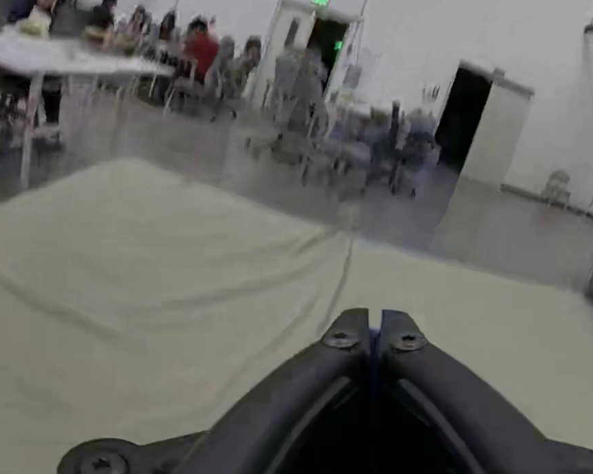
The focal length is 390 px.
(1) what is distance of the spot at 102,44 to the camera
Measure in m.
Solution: 4.372 m or so.
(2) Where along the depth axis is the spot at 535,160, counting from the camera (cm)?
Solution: 656.4 cm.
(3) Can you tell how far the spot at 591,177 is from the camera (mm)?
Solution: Looks like 6457 mm.
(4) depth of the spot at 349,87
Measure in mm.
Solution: Maybe 6583 mm.
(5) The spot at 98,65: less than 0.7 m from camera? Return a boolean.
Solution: false
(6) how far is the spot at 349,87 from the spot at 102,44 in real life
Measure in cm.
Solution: My estimate is 424.0 cm.
